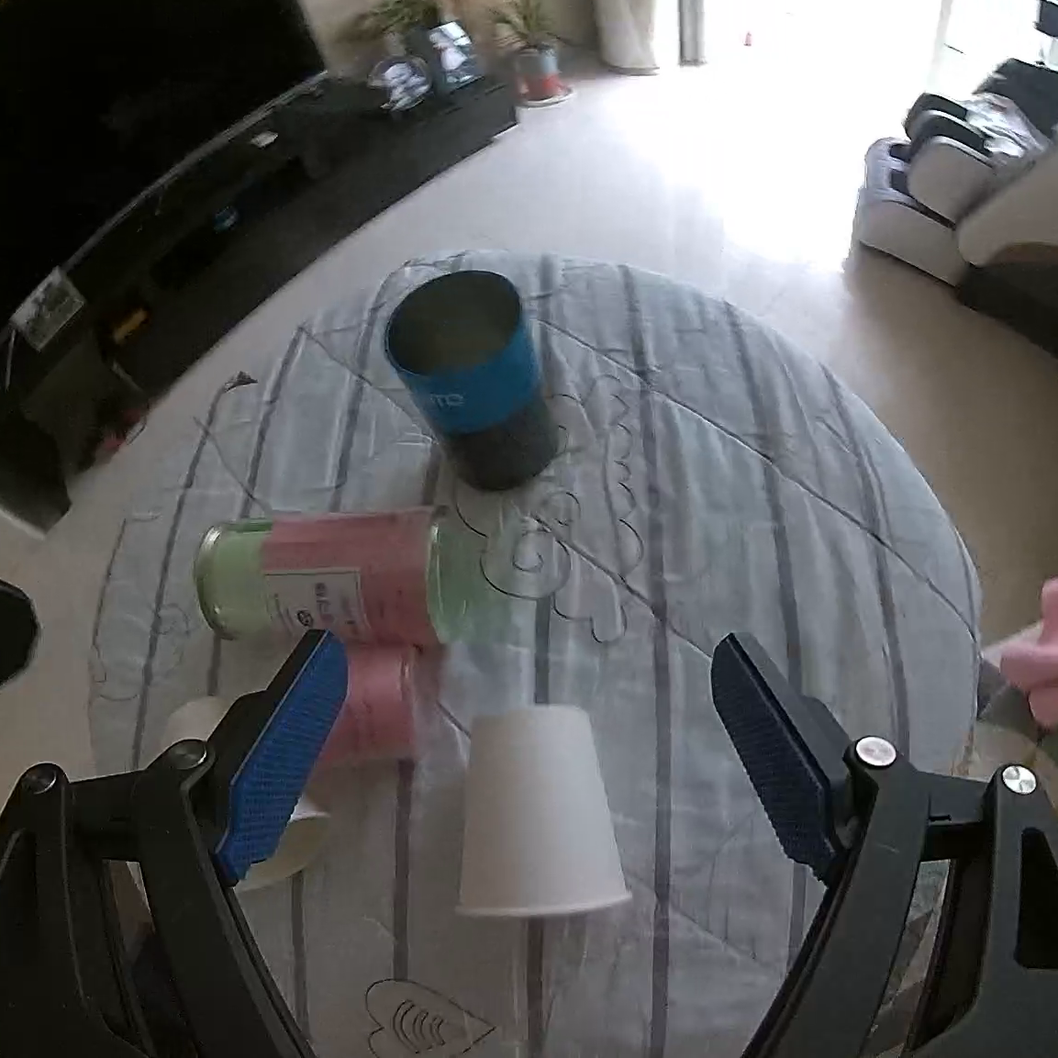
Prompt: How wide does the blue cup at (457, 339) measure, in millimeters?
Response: 58 mm

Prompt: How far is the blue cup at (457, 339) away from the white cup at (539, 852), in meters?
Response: 0.216 m

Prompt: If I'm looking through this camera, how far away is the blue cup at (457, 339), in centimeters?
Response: 24.7 cm

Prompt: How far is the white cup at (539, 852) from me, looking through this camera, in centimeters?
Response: 17.9 cm

